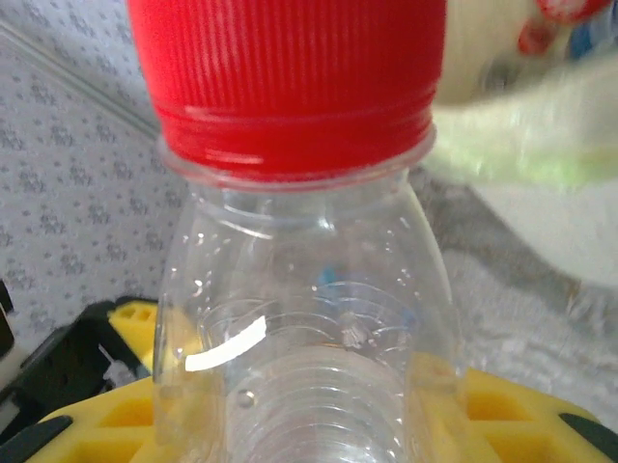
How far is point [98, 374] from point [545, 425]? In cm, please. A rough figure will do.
27 centimeters

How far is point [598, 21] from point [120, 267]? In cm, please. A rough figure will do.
85 centimeters

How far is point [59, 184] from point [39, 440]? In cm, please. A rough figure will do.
84 centimeters

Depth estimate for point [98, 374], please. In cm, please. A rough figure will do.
25 centimeters

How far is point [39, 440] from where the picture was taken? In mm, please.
57 millimeters

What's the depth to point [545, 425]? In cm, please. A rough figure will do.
6 centimeters

